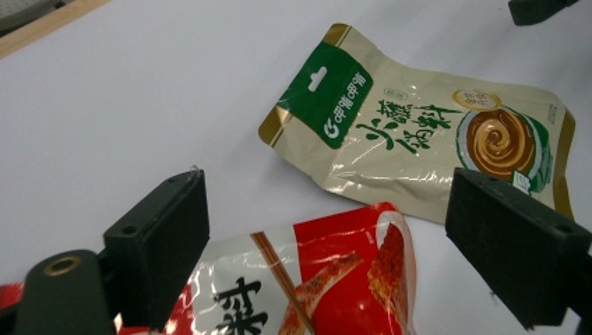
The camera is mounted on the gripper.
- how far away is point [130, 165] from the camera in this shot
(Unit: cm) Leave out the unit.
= 21.1
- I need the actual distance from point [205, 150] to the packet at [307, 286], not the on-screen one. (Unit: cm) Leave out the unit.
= 12.0
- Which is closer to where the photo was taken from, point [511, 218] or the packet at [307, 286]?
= point [511, 218]
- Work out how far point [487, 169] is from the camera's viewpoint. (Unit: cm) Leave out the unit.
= 16.2
